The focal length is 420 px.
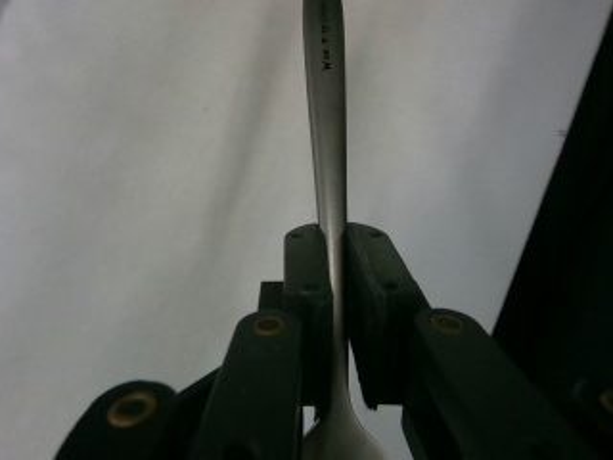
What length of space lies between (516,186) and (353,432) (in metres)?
0.131

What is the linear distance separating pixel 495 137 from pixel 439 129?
0.024 meters

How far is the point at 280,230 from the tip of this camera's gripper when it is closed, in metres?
0.058

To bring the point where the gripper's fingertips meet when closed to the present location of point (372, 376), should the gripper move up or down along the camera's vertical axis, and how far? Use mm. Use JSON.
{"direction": "down", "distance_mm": 19}

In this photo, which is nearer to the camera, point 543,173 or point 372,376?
point 372,376

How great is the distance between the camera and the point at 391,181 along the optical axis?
0.565ft

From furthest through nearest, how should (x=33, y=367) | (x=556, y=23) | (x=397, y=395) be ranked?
1. (x=556, y=23)
2. (x=33, y=367)
3. (x=397, y=395)

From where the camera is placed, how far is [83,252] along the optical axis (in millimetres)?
164

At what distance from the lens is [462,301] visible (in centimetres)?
16.9

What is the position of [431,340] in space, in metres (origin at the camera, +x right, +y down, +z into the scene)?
(0.019, 0.017, 0.063)

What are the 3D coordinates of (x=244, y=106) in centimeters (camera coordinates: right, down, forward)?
(-2.6, -5.1, 17.3)

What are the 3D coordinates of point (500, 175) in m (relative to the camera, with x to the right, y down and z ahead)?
(0.081, -0.023, 0.174)

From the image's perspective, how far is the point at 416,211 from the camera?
17.2 centimetres

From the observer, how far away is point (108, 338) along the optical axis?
0.161 metres

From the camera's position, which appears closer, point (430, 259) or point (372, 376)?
point (372, 376)

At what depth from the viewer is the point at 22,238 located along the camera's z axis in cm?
16.4

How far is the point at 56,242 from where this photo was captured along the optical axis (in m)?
0.164

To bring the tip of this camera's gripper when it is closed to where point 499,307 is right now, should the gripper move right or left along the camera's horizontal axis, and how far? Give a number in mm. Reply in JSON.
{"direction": "right", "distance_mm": 71}

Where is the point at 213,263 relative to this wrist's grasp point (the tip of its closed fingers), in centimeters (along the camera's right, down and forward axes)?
(-4.5, 0.6, 5.2)

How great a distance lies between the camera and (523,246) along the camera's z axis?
0.172 meters

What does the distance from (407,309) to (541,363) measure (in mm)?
170

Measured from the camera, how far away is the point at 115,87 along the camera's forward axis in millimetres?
171

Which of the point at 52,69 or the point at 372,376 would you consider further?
the point at 52,69

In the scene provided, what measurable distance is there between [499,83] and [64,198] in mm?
188

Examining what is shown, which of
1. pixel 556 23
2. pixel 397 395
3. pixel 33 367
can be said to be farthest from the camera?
pixel 556 23

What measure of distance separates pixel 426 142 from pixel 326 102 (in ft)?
0.289

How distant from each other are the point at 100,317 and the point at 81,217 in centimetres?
4.1
